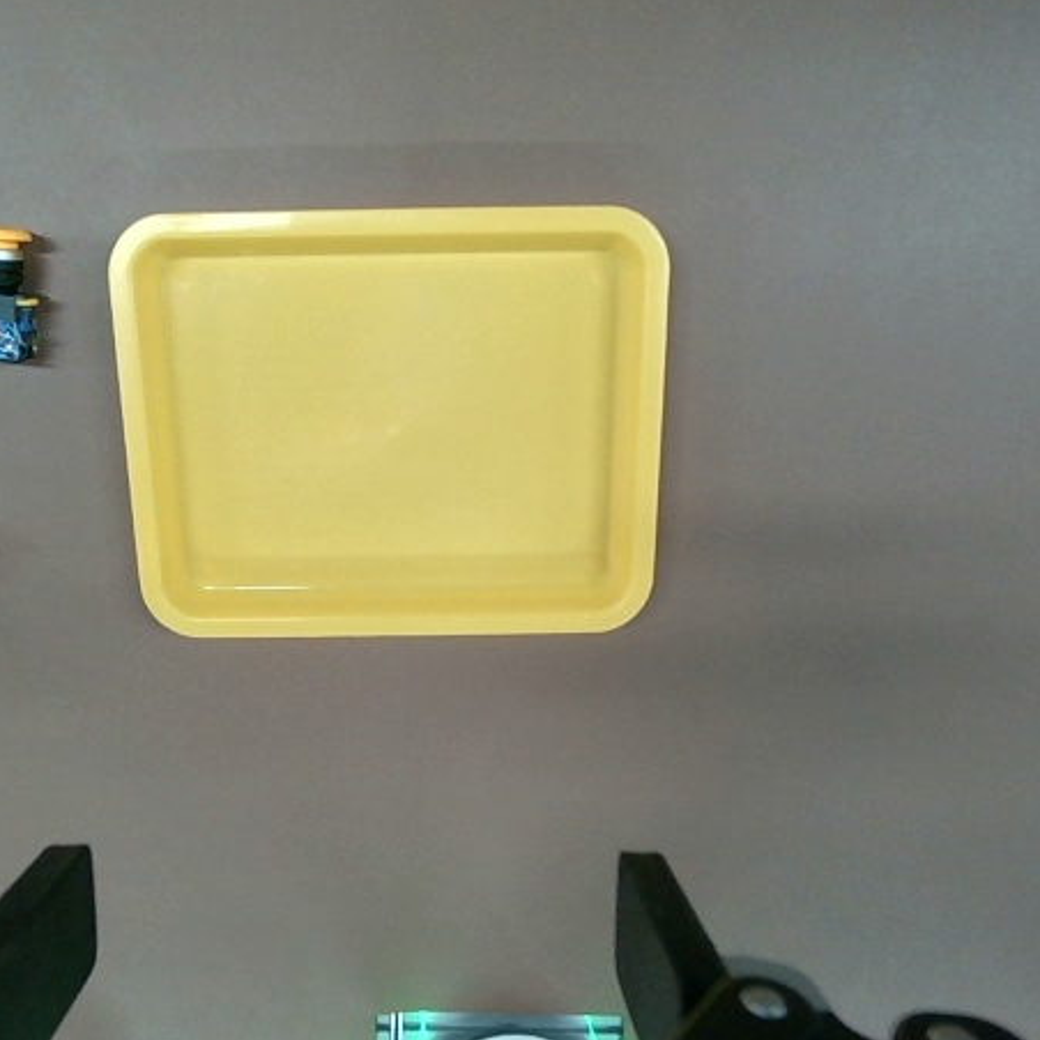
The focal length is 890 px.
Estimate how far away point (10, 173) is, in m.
0.541
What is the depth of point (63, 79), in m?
0.525
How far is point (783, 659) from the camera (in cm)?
62.4
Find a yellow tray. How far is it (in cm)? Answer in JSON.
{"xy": [385, 222], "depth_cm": 53.0}
